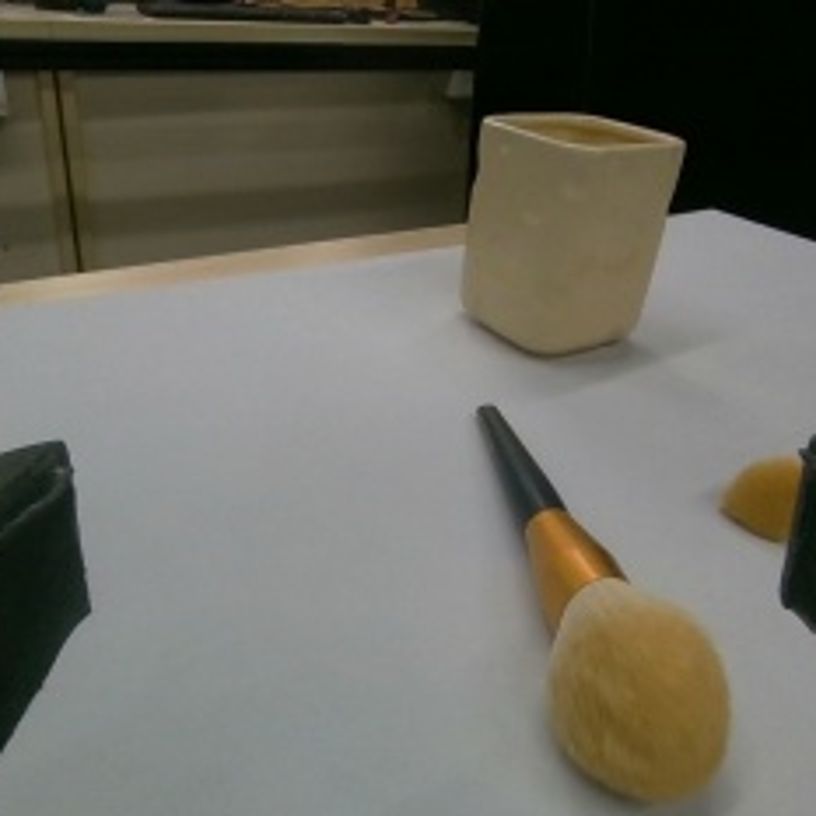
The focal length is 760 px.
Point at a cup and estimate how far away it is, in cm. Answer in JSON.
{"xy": [576, 173], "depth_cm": 34.6}
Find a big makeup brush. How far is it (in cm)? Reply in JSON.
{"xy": [639, 684], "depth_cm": 17.3}
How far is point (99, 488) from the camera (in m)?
0.280
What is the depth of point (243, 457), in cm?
30.4
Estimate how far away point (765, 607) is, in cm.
24.7
